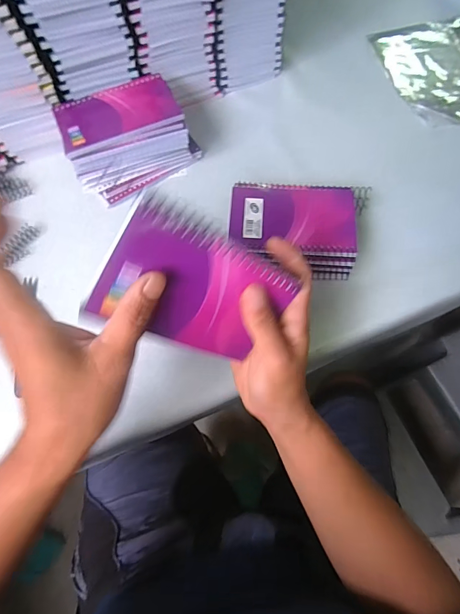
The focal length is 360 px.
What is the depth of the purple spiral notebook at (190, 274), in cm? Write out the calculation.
Endpoints: (122, 229), (283, 313)
True size ≈ 12.0 cm
Size in the image = √((283 - 122)² + (313 - 229)²) = 182 px
Distance from the camera = focal length × true size / size in the image = 360 × 12.0 / 182 = 23.7 cm
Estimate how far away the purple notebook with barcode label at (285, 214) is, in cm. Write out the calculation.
Endpoints: (229, 217), (356, 222)
True size ≈ 13.4 cm
Size in the image = √((356 - 229)² + (222 - 217)²) = 127 px
Distance from the camera = focal length × true size / size in the image = 360 × 13.4 / 127 = 38.0 cm
